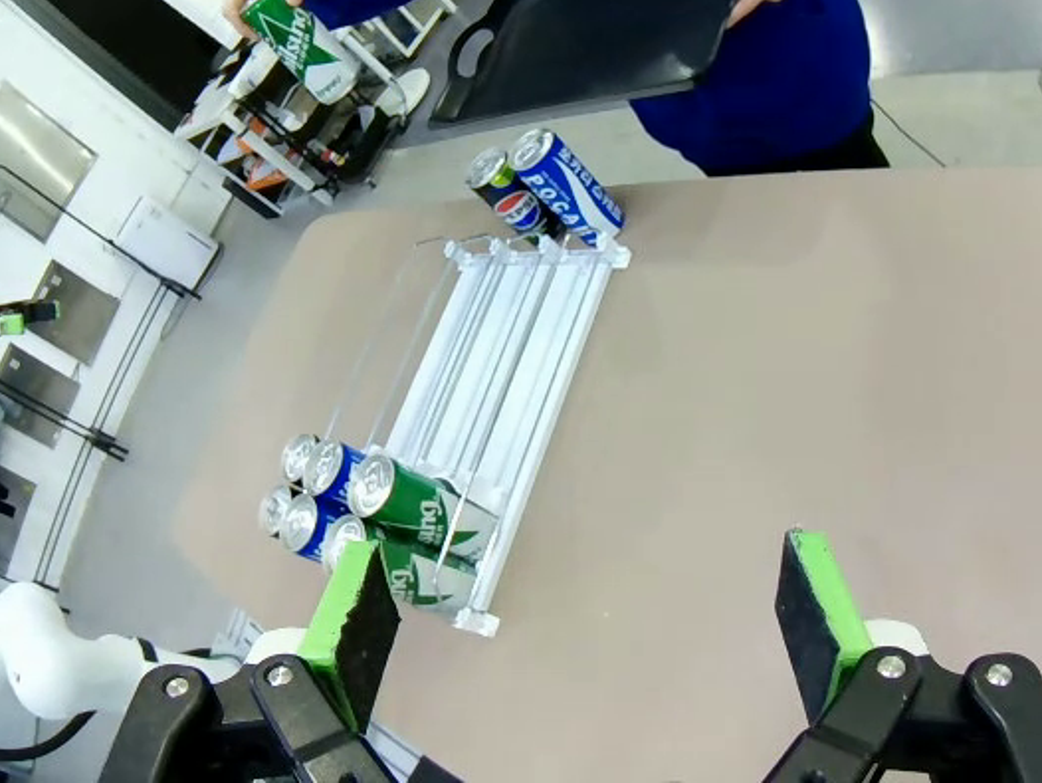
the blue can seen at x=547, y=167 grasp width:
5.1 centimetres
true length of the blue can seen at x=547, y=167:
13.2 centimetres
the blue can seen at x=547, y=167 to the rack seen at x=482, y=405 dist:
24.0 centimetres
